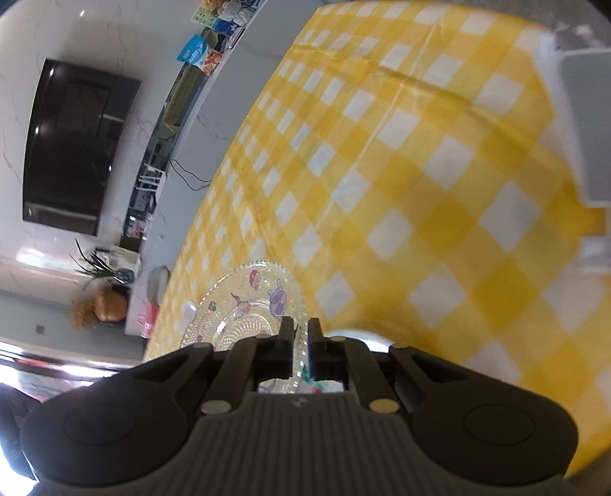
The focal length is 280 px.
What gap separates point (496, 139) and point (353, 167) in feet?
0.388

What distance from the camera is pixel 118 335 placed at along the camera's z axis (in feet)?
7.861

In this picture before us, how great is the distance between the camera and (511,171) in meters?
0.122

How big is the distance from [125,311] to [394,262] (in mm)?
2678

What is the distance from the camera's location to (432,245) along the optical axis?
158mm

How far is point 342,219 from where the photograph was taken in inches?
8.76

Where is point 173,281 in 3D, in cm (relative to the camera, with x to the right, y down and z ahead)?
(-28.6, 5.3, 59.6)

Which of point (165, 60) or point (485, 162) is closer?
point (485, 162)

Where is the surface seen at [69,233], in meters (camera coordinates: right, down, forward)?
(-1.770, -0.182, 1.659)

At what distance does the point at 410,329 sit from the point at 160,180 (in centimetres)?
183.9

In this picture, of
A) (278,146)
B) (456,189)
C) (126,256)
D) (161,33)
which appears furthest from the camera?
(126,256)

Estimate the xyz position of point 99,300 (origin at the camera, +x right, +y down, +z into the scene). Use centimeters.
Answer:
(-177.8, 38.0, 206.1)

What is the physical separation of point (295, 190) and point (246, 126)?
0.727ft

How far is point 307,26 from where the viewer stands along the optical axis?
0.344m

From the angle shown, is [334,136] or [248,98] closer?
[334,136]

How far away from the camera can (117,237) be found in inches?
75.53

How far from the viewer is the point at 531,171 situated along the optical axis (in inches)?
4.39

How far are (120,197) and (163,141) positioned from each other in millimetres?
526

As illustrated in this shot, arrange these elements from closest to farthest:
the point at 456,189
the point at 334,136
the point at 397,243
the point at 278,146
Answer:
the point at 456,189 < the point at 397,243 < the point at 334,136 < the point at 278,146

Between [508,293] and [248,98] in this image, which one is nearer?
[508,293]

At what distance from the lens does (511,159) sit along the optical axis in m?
0.121

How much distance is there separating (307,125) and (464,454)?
30.6 cm

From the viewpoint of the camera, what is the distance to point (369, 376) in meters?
0.070
